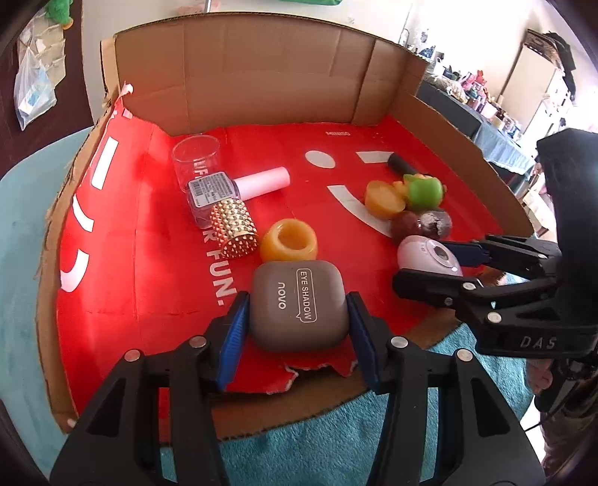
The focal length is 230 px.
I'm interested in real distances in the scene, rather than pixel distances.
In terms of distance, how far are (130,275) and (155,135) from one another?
15.0cm

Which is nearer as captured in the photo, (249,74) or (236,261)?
(236,261)

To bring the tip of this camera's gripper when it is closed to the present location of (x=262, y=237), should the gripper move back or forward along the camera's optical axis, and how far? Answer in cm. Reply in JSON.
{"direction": "forward", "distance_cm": 2.4}

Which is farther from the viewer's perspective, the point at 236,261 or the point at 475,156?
the point at 475,156

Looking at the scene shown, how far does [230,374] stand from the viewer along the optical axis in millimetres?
73

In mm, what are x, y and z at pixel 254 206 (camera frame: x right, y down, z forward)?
(-31, -24, 169)

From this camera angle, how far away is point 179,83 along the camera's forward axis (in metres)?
0.168

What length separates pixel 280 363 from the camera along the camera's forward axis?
98mm

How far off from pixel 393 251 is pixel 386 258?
1.1 cm

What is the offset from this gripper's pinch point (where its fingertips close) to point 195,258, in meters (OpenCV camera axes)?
(-0.065, -0.023, 0.007)

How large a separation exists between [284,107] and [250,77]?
5.8 centimetres

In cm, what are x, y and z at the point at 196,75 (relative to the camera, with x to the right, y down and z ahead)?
(-9.9, -16.1, 16.9)

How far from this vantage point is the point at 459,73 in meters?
0.962

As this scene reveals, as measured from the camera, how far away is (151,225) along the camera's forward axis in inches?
5.27

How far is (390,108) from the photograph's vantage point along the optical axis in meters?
0.288

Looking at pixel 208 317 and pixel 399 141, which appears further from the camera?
pixel 399 141

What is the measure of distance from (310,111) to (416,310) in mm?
248

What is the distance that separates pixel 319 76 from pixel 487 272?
0.886 feet

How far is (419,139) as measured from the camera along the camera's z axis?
0.856 ft

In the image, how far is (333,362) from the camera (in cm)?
9.7

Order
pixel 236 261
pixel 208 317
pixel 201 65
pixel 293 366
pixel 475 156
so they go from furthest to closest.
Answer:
pixel 475 156 → pixel 201 65 → pixel 236 261 → pixel 208 317 → pixel 293 366

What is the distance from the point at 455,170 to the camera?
0.735 ft

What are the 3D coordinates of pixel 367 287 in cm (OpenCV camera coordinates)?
(4.7, 3.2, 14.7)

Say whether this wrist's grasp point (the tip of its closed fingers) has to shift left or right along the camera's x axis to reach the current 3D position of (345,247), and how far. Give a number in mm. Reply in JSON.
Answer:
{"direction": "right", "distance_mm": 35}

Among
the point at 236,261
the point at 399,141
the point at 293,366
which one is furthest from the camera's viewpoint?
the point at 399,141

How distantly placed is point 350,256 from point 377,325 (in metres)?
0.077

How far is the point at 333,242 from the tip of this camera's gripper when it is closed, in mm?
54
